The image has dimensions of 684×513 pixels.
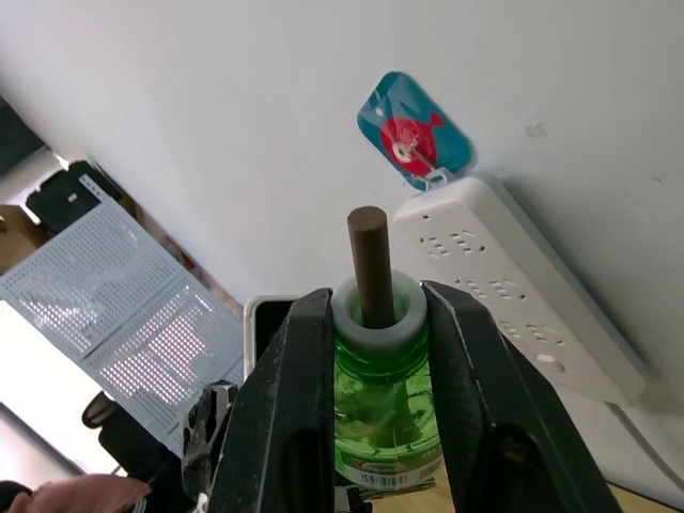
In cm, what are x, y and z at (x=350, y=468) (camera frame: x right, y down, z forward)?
(0.2, 5.2, 10.2)

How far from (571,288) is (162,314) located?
1115 millimetres

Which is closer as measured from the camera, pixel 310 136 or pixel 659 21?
pixel 659 21

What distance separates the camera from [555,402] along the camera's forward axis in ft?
0.208

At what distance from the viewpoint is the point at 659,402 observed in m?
0.278

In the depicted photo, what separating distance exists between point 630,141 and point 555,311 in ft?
0.332

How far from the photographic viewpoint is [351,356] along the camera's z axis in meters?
0.088

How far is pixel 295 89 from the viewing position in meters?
0.318

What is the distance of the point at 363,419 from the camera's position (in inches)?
3.77

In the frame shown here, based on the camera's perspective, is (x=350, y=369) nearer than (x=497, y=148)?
Yes

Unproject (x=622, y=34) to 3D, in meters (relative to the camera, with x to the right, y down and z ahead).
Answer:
(0.105, -0.083, 0.155)

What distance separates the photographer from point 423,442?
0.097m

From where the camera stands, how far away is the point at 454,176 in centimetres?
25.1

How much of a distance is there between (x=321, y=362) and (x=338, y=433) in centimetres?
3.8

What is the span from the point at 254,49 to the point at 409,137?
14.6 centimetres

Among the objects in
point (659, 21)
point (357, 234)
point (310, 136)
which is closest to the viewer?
point (357, 234)

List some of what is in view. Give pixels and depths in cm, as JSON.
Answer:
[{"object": "brown wick", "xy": [369, 263], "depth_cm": 7.9}]

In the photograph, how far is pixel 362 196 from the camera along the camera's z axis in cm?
35.7
